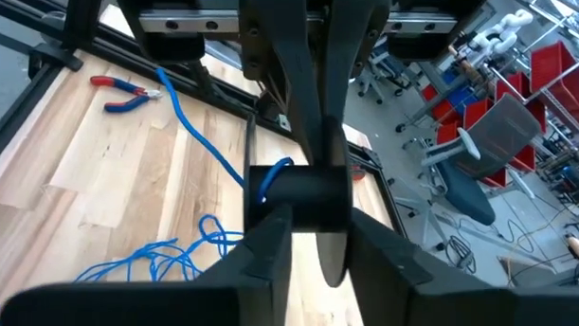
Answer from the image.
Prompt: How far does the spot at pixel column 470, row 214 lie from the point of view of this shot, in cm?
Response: 197.2cm, roughly.

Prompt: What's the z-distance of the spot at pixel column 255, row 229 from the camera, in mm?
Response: Maybe 83mm.

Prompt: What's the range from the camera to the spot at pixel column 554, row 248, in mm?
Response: About 3850mm.

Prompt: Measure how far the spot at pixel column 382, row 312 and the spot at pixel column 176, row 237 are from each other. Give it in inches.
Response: That's roughly 15.0in.

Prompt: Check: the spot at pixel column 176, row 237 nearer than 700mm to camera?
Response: Yes.

